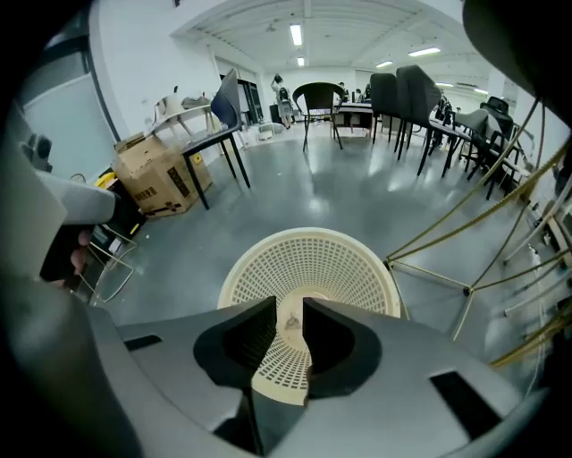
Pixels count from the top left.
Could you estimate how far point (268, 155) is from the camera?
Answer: The camera is 152.7 centimetres from point (268, 155).
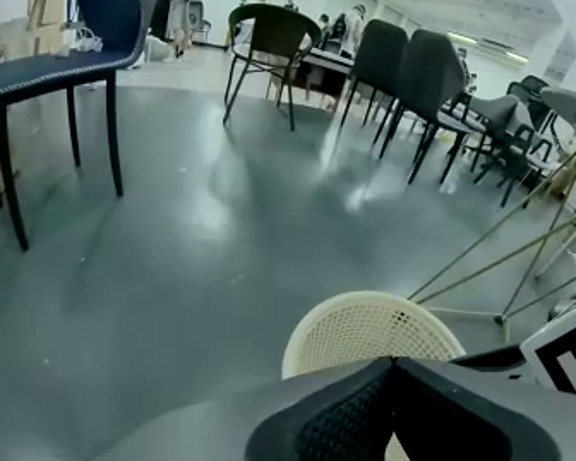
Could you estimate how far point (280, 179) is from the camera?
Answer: The camera is 119.8 centimetres from point (280, 179).
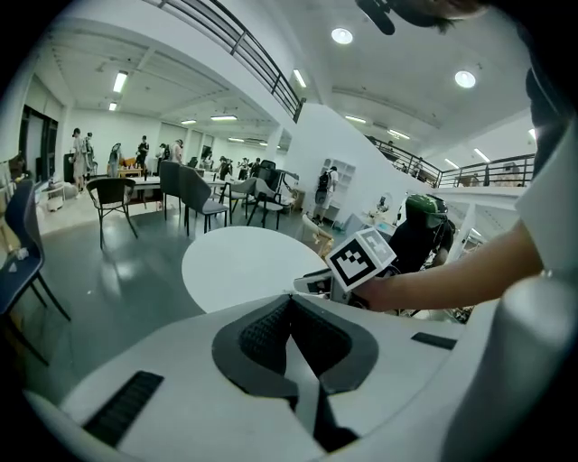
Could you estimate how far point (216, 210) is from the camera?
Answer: The camera is 139.5 centimetres from point (216, 210).
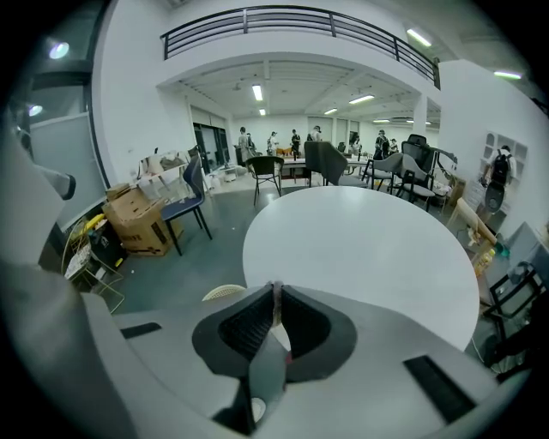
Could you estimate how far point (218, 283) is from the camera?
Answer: The camera is 88.8 centimetres from point (218, 283).
